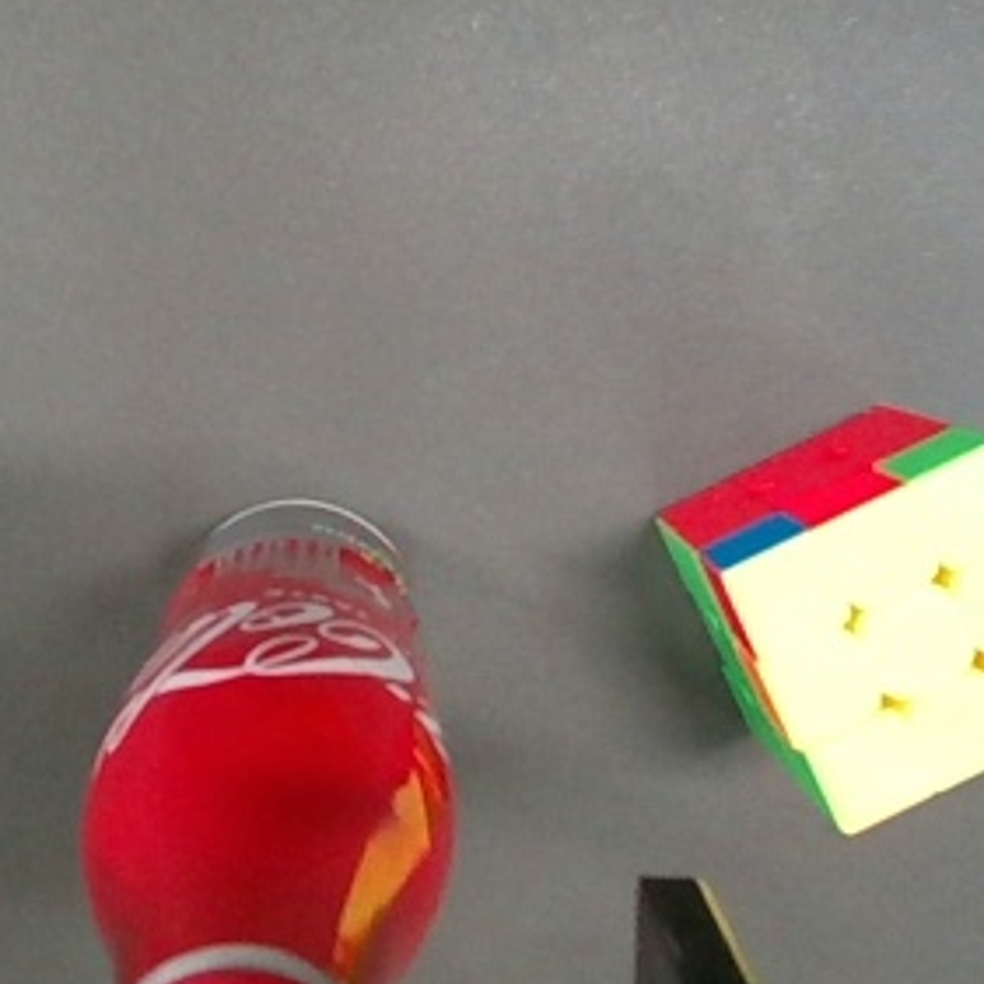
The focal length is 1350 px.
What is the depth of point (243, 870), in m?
0.148
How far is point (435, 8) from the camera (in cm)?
27.0
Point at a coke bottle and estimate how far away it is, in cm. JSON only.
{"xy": [267, 929], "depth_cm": 14.1}
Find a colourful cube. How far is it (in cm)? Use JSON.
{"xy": [887, 618], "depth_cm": 24.1}
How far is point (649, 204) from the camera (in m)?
0.278
